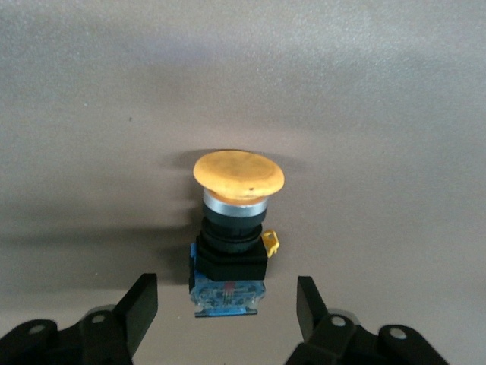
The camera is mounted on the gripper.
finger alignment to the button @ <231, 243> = right 0.00 m, then up 0.04 m
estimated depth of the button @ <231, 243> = 0.13 m
